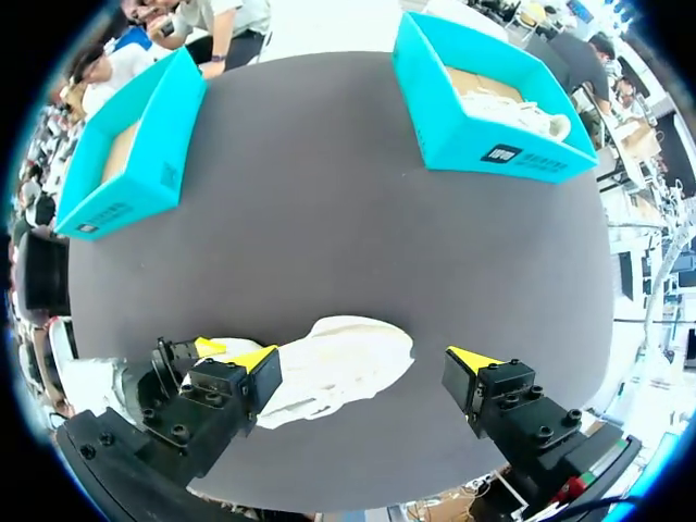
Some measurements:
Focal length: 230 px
relative depth pixel x=548, y=342 wrt pixel x=188, y=296 (cm)	6
relative depth pixel x=525, y=185 wrt pixel x=496, y=99 (cm)	9
relative depth pixel x=236, y=178 wrt pixel x=245, y=407 (cm)	23
distance from pixel x=236, y=178 to pixel x=188, y=296 (cm)	20
camera depth of pixel x=372, y=447 (cm)	29
point-to-point distance pixel x=245, y=407–pixel x=548, y=342 (cm)	51
est. distance pixel x=525, y=185 to pixel x=496, y=99 (cm)	18
